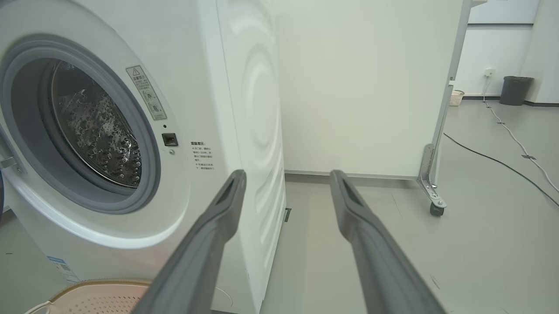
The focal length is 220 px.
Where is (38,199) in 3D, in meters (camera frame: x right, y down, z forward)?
(-0.553, 0.062, 0.466)

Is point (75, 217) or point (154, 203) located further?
point (75, 217)

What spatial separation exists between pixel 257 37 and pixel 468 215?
0.959 m

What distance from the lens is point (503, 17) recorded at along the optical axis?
7.947 feet

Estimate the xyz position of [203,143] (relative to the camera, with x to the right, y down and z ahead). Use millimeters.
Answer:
(-109, -43, 310)

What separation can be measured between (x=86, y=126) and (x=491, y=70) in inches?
162.39

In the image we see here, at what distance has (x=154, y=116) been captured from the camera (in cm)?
32.3

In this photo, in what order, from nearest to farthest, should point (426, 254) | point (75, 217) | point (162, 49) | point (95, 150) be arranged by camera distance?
point (162, 49)
point (75, 217)
point (95, 150)
point (426, 254)

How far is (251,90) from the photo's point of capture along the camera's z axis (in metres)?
0.423

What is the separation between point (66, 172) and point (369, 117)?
36.99 inches

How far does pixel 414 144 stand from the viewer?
0.860 meters

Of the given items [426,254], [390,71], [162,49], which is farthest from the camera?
[390,71]

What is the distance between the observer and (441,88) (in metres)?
0.754

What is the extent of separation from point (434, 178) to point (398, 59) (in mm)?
516

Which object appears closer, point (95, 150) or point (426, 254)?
point (95, 150)

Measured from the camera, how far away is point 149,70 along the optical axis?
0.914 feet

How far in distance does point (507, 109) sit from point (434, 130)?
8.270 ft

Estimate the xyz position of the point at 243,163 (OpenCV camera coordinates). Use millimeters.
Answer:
(-63, -17, 387)

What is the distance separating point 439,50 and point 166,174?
3.017ft

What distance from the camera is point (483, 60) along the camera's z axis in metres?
2.656

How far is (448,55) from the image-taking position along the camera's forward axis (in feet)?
2.324

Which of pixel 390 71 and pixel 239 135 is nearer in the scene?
pixel 239 135

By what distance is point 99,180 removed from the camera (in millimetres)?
502
